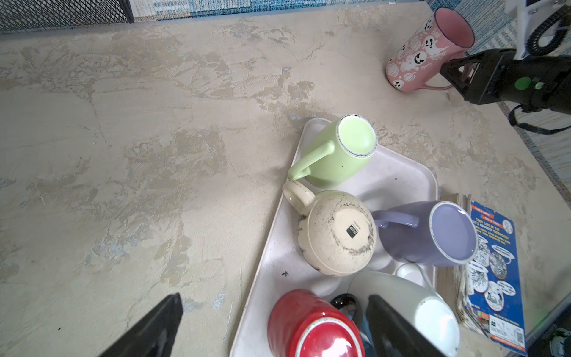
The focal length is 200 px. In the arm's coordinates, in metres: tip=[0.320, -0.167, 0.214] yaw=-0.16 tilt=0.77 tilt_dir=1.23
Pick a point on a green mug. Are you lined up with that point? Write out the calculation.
Green mug: at (342, 148)
Spot straight below the gripper: (247, 253)
Error right in the picture: about 0.105 m
Error up in the picture: about 0.118 m
Picture right, in the arm's axes = (cos(yaw), sin(yaw)) = (cos(-0.16), sin(-0.16)) = (0.987, -0.159)
Picture up, in the arm's axes = (-sin(yaw), cos(yaw)) = (0.159, 0.987)
Move = error right * picture right + error up * picture up = 0.105 * (0.987, -0.159) + 0.118 * (0.159, 0.987) = (0.122, 0.100) m
New position = tip + move = (0.320, -0.167) + (0.122, 0.100) = (0.442, -0.067) m
Distance to move = sqrt(0.122^2 + 0.100^2) = 0.158 m
Lined up (within 0.02 m)? 0.158 >= 0.02, so no
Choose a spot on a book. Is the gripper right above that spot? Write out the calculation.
Book: at (478, 288)
Spot straight below the gripper: (247, 253)
Error right in the picture: about 0.351 m
Error up in the picture: about -0.050 m
Picture right, in the arm's axes = (cos(yaw), sin(yaw)) = (cos(-0.16), sin(-0.16)) = (0.987, -0.159)
Picture up, in the arm's axes = (-sin(yaw), cos(yaw)) = (0.159, 0.987)
Move = error right * picture right + error up * picture up = 0.351 * (0.987, -0.159) + (-0.050) * (0.159, 0.987) = (0.338, -0.105) m
New position = tip + move = (0.320, -0.167) + (0.338, -0.105) = (0.658, -0.272) m
Distance to move = sqrt(0.338^2 + (-0.105)^2) = 0.354 m
Lined up (within 0.02 m)? 0.354 >= 0.02, so no
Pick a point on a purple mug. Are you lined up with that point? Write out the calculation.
Purple mug: at (427, 231)
Spot straight below the gripper: (247, 253)
Error right in the picture: about 0.224 m
Error up in the picture: about 0.027 m
Picture right, in the arm's axes = (cos(yaw), sin(yaw)) = (cos(-0.16), sin(-0.16)) = (0.987, -0.159)
Picture up, in the arm's axes = (-sin(yaw), cos(yaw)) = (0.159, 0.987)
Move = error right * picture right + error up * picture up = 0.224 * (0.987, -0.159) + 0.027 * (0.159, 0.987) = (0.225, -0.009) m
New position = tip + move = (0.320, -0.167) + (0.225, -0.009) = (0.545, -0.176) m
Distance to move = sqrt(0.225^2 + (-0.009)^2) = 0.225 m
Lined up (within 0.02 m)? 0.225 >= 0.02, so no
